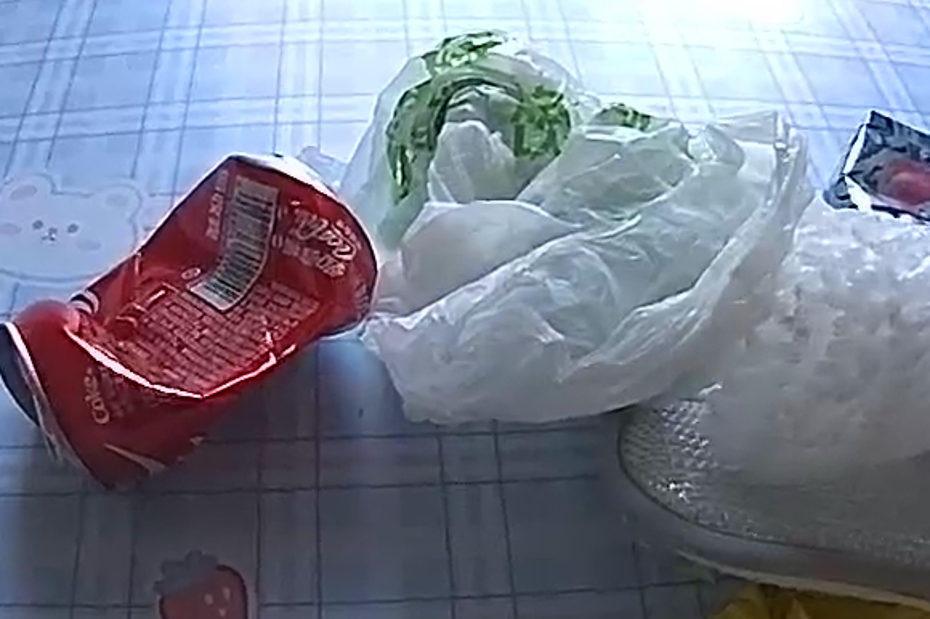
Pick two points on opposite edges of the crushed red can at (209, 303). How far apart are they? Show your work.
Physical size ≈ 9.7 cm
Edge pixels: (39, 429), (345, 204)
Size in the image = √((345 − 39)² + (429 − 204)²) = 380 px
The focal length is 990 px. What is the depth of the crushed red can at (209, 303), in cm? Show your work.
Distance from the camera = focal length × physical size ÷ size in the image = 990 × 9.7 ÷ 380 = 25.3 cm
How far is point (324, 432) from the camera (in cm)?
28.4
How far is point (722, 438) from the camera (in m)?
0.220
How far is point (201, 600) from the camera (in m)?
0.255
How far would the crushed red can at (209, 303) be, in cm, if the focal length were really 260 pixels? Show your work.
Distance from the camera = focal length × physical size ÷ size in the image = 260 × 9.7 ÷ 380 = 6.6 cm
